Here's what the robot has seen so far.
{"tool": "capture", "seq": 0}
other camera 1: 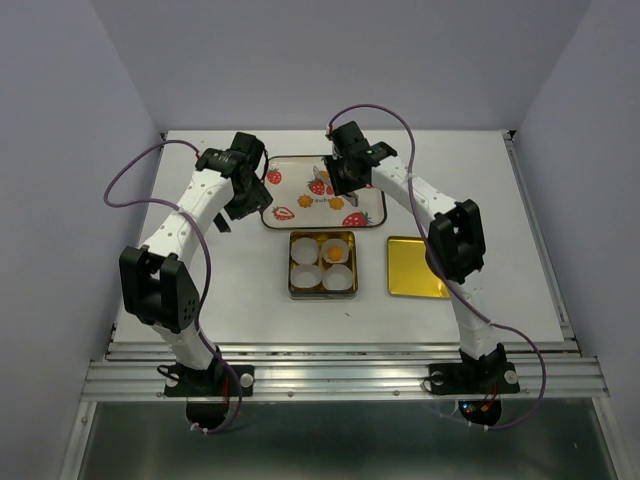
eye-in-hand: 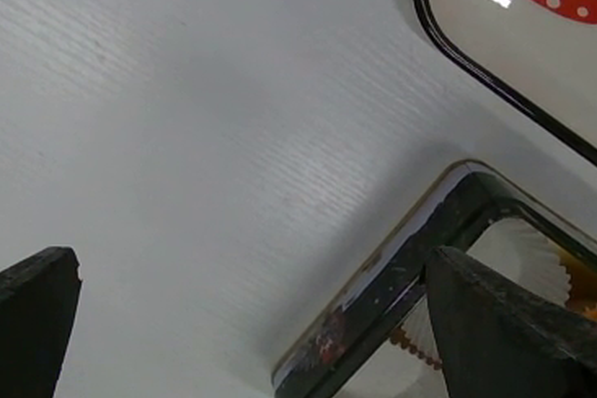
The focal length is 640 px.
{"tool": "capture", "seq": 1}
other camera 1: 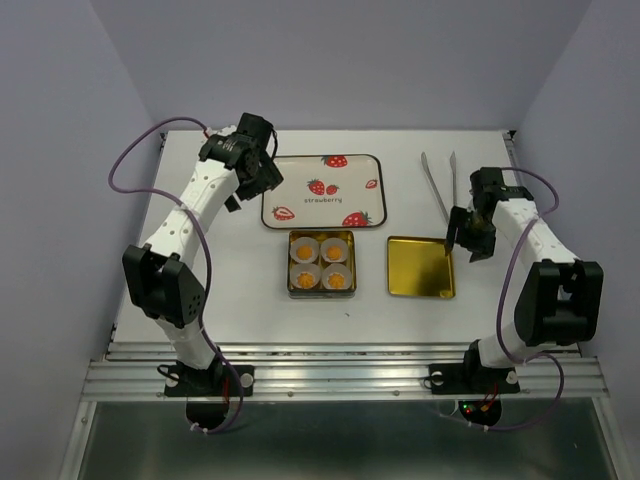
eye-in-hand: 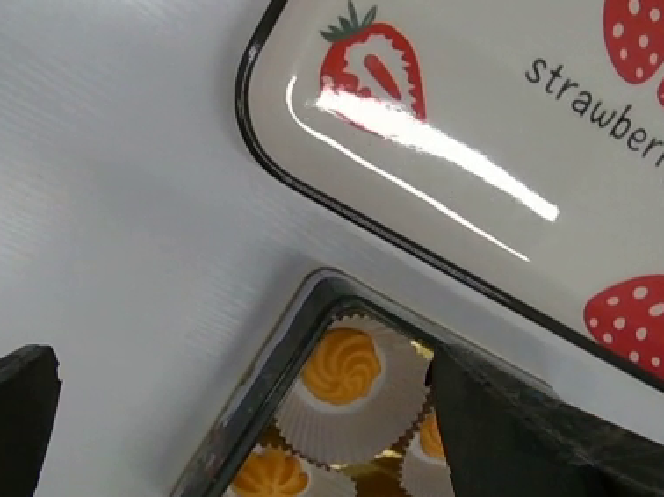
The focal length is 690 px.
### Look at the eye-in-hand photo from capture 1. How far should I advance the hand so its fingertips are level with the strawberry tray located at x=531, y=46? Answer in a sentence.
The forward distance from the fingertips along the gripper's pointing direction to the strawberry tray located at x=531, y=46 is 20.8 cm.

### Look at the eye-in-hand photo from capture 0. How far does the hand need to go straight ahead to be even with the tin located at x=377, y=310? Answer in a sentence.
Looking down the gripper's axis, the fingertips are behind the tin located at x=377, y=310 by 5.8 cm.

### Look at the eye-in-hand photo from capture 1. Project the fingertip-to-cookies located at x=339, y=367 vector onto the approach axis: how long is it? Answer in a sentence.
Along the tool axis, the cookies located at x=339, y=367 sit beyond the tool tip by 10.6 cm.

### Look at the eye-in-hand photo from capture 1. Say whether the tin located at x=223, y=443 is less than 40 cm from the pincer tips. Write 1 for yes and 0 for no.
1

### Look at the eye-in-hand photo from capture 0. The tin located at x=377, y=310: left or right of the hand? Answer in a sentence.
Horizontally, the tin located at x=377, y=310 is offset from the gripper to the right.

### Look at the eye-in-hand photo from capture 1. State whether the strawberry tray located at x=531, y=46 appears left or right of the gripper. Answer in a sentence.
To line up with the strawberry tray located at x=531, y=46, the gripper must shift right.

